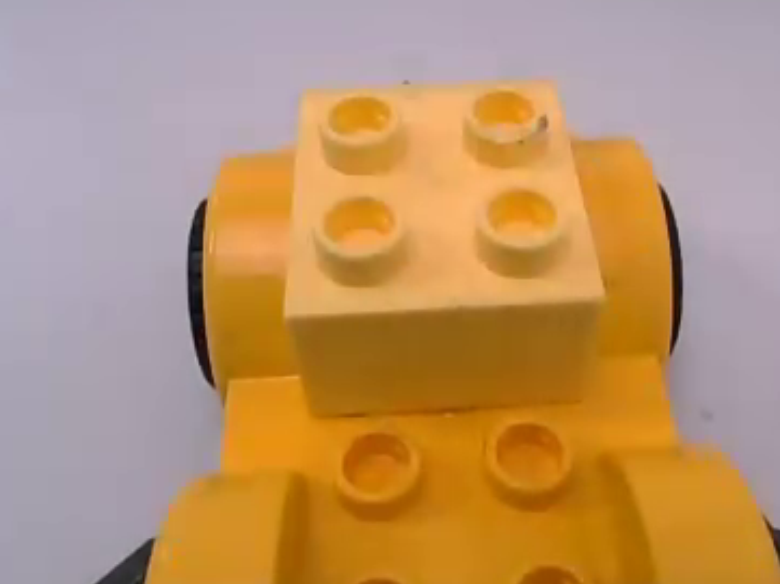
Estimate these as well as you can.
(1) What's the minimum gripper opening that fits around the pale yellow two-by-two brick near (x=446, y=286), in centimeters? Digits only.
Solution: 3.1
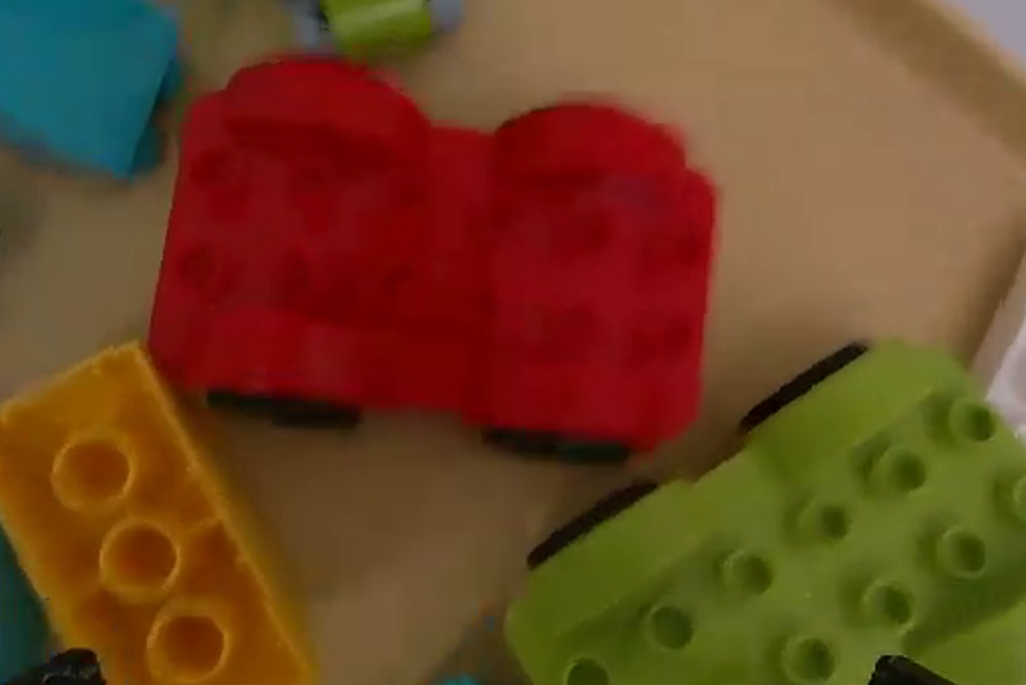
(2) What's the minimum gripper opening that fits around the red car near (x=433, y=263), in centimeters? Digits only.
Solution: 5.1
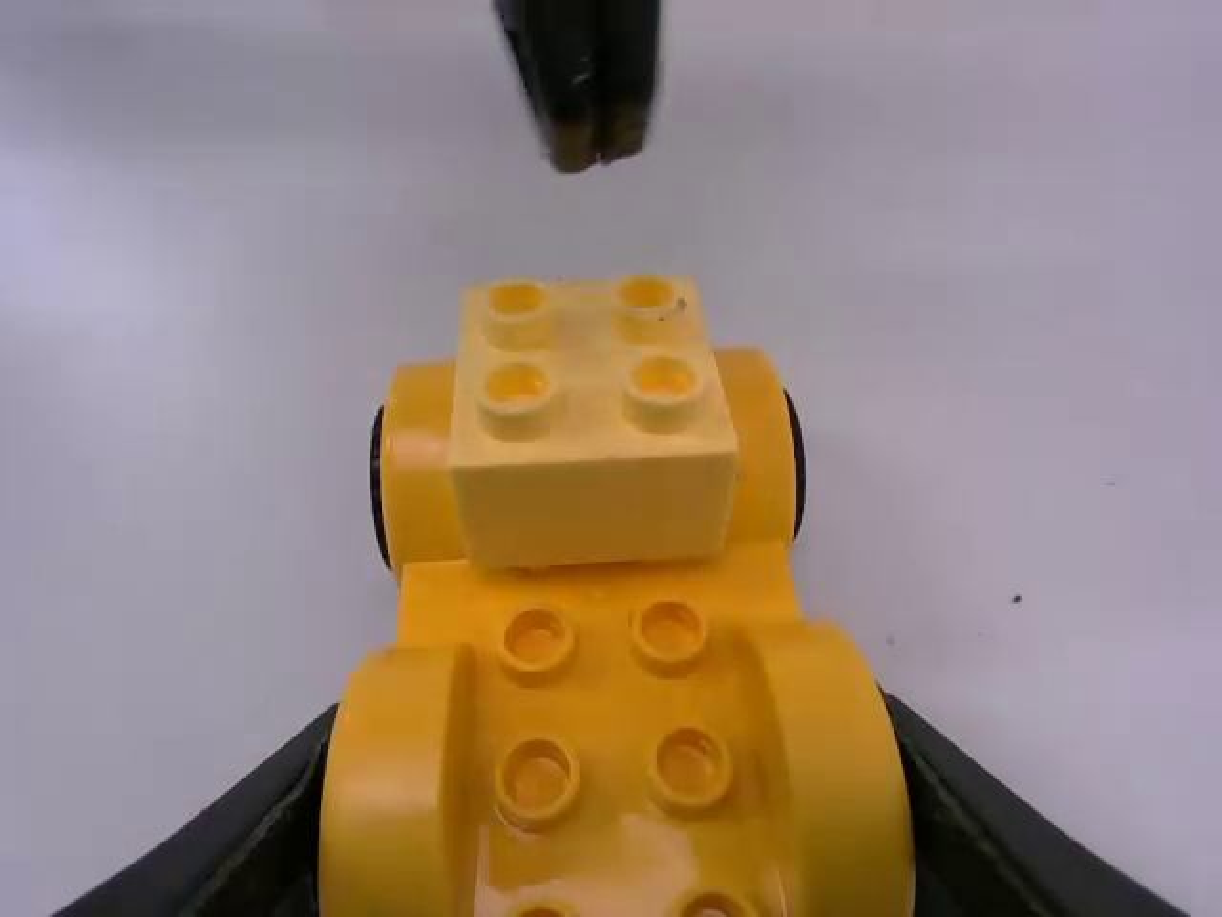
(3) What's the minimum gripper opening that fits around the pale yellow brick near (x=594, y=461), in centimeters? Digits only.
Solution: 3.3
